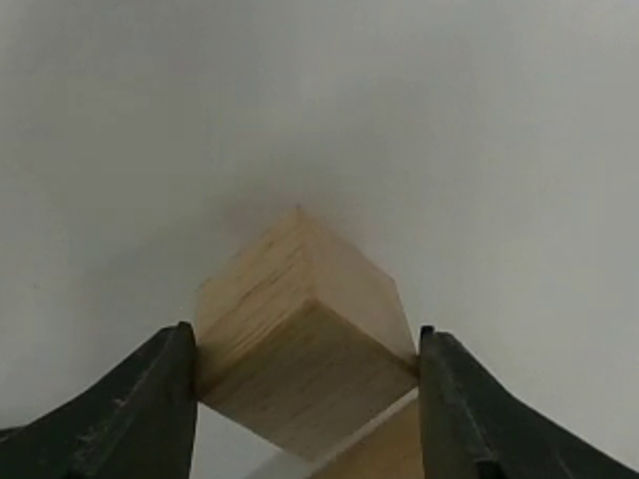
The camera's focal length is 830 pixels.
Is pixel (352, 377) nearer to the point the photo was taken from than pixel (47, 330)? Reply YES or NO. Answer: YES
For the log: distance between pixel (221, 202) and pixel (282, 286)? Answer: 1.5 inches
What distance is pixel (221, 202) from the camera at? Answer: 6.7 inches
